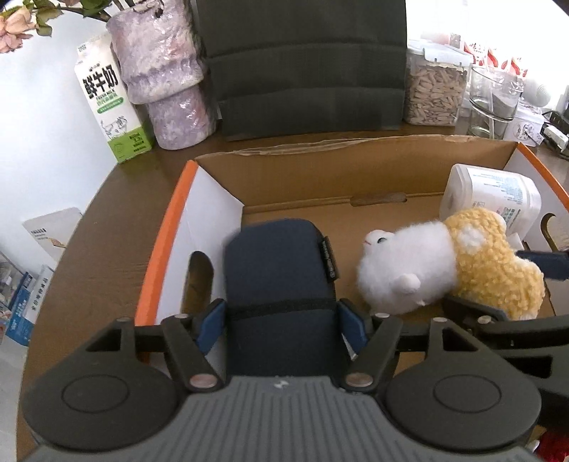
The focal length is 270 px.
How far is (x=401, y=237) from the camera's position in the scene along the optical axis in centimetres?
16.0

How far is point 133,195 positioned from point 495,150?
43.9 centimetres

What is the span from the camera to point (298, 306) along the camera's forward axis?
0.135 m

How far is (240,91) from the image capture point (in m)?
0.314

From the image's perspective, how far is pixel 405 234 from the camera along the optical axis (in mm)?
160

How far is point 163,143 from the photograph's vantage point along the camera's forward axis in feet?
1.229

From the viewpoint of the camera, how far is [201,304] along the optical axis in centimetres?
16.3

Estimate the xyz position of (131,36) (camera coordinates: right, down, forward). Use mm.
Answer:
(-192, -258, 222)

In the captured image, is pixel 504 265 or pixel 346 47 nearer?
pixel 504 265

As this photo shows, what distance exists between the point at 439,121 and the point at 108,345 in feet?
1.483

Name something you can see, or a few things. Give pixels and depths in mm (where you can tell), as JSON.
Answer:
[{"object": "glass", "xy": [494, 100]}, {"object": "navy pouch", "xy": [281, 263], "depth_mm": 154}, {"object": "seed jar", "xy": [434, 92], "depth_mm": 291}, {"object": "dark bag", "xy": [306, 68], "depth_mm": 285}, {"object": "milk carton", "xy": [107, 103], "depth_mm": 316}, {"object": "orange-edged cardboard box", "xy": [167, 242], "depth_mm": 154}]

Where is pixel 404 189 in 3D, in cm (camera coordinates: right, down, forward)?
(11.9, -4.8, 23.6)

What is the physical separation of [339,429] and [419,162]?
0.227 meters

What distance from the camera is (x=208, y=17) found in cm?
23.1

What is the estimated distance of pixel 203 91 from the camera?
1.133 ft

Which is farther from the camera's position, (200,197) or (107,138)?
(107,138)

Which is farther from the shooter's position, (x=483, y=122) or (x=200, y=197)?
(x=483, y=122)

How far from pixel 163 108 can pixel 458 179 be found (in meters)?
0.377
